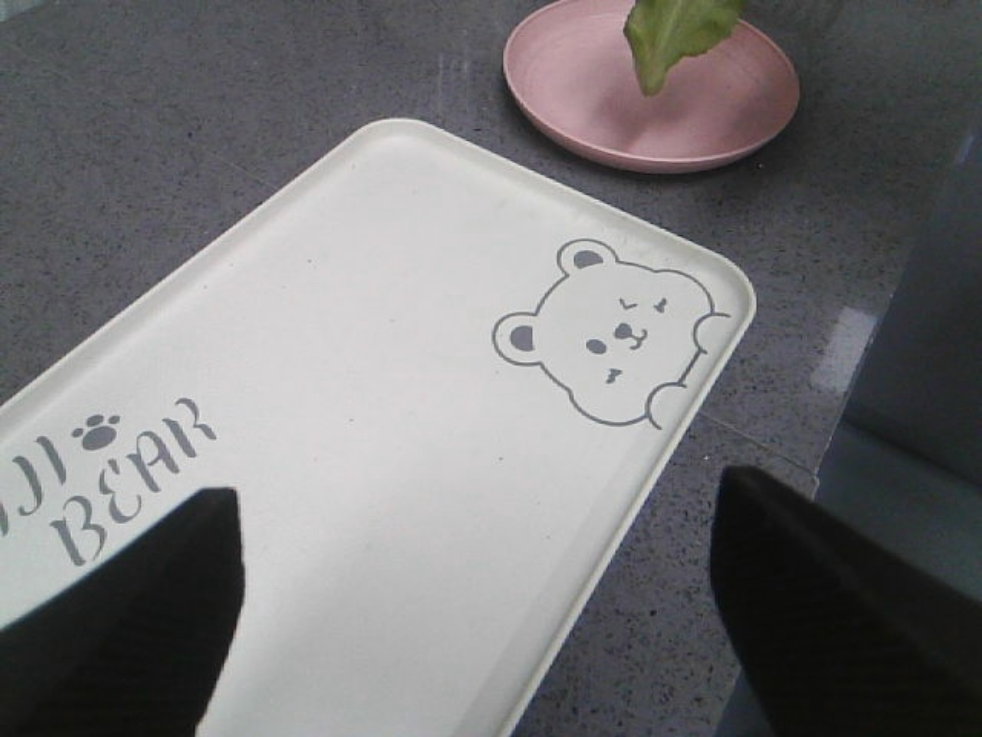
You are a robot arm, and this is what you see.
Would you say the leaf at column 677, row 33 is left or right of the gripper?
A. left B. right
B

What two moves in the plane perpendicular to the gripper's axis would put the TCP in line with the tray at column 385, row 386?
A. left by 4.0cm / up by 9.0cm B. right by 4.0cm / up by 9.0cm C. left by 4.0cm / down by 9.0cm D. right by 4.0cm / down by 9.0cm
C

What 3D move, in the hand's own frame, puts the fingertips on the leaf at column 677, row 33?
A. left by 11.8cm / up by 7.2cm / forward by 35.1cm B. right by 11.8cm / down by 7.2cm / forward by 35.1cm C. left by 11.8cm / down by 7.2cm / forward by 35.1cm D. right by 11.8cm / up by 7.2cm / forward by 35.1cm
D

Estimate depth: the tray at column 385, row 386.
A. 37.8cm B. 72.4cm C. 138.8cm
A

